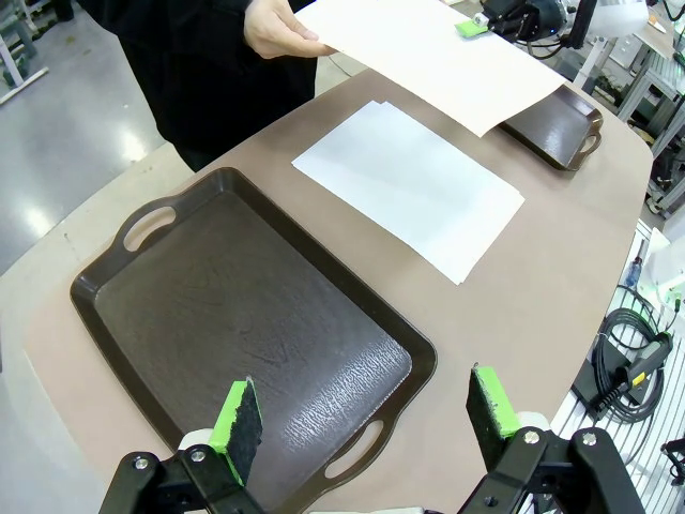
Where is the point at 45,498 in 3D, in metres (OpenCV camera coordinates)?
(-1.132, 0.904, 0.953)

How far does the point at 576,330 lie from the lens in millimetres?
475

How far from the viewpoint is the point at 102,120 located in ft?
5.925

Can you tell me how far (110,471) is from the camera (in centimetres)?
34.7

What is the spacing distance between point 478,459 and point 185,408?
0.342 m

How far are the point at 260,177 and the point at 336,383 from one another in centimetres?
31.3

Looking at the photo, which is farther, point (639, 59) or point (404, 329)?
point (639, 59)

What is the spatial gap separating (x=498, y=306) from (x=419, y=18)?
388mm

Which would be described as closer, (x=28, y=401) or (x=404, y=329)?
(x=404, y=329)

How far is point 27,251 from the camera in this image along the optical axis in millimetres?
1409

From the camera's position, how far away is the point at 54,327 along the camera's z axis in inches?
16.34

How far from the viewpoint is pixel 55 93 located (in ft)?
6.308

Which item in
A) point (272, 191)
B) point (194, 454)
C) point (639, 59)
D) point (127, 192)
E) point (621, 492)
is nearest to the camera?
point (621, 492)

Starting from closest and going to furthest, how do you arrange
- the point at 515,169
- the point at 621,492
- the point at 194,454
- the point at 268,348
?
the point at 621,492 < the point at 194,454 < the point at 268,348 < the point at 515,169

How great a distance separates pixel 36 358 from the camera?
0.393 meters

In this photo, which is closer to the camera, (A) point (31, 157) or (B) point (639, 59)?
(A) point (31, 157)

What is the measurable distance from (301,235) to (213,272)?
0.396ft

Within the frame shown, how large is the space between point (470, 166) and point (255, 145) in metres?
0.346

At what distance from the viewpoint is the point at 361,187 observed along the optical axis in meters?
0.553

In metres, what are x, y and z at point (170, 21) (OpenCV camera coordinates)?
(-0.232, -0.328, 0.420)

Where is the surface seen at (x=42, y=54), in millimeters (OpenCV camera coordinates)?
(-2485, -1733, 2165)

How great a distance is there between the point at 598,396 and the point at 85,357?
810 millimetres

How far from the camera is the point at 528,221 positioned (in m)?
0.554
